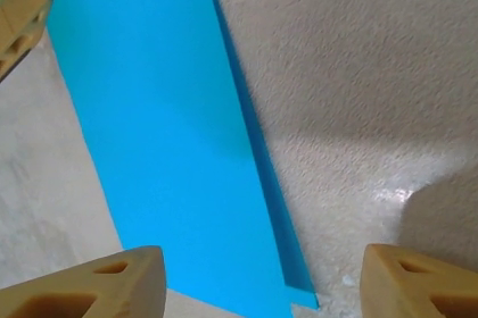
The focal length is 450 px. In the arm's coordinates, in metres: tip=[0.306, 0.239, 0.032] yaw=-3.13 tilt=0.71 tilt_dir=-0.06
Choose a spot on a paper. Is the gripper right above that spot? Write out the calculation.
Paper: pixel (150, 95)
Where the gripper would land: (322, 216)
Gap right in the picture ≈ -0.064 m
Gap up in the picture ≈ 0.015 m
Picture right, in the arm's axes = (cos(yaw), sin(yaw)) = (cos(-3.13), sin(-3.13)) = (-1.000, -0.012)
Picture up, in the arm's axes = (-sin(yaw), cos(yaw)) = (0.012, -1.000)
Move = gap right × picture right + gap up × picture up = -0.064 × (-1.000, -0.012) + 0.015 × (0.012, -1.000) = (0.064, -0.014) m
New position = tip + move = (0.306, 0.239) + (0.064, -0.014) = (0.370, 0.225) m
Length of the move = √(0.064² + (-0.014)²) = 0.066 m
Lined up (within 0.02 m)? 0.066 ≥ 0.02, so no
